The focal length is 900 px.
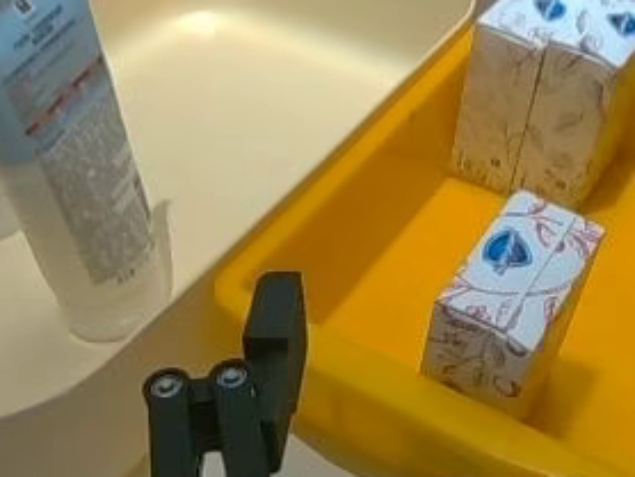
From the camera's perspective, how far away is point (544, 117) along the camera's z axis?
40.8 centimetres

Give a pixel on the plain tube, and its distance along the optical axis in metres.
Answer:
(58, 135), 0.350 metres

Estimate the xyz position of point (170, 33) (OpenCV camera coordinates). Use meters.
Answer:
(-0.096, -0.136, 0.597)

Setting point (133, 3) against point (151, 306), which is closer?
point (151, 306)

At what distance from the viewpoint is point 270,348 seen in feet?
0.534

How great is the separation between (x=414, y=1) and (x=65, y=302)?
0.253 m

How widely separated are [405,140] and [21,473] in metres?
0.204

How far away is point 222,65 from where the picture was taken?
57.2 centimetres

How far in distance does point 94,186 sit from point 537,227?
0.177m

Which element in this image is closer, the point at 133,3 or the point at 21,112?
the point at 21,112

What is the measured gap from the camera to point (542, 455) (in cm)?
28.1

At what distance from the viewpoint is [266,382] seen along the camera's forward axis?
0.159 meters

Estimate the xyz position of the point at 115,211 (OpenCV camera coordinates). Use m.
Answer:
(-0.082, -0.013, 0.384)

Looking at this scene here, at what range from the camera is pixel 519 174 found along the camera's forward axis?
0.443 metres

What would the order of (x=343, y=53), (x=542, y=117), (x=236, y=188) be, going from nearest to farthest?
1. (x=542, y=117)
2. (x=236, y=188)
3. (x=343, y=53)

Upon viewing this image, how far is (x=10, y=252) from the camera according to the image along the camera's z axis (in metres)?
0.475

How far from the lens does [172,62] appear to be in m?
0.577

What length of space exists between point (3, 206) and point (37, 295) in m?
0.052
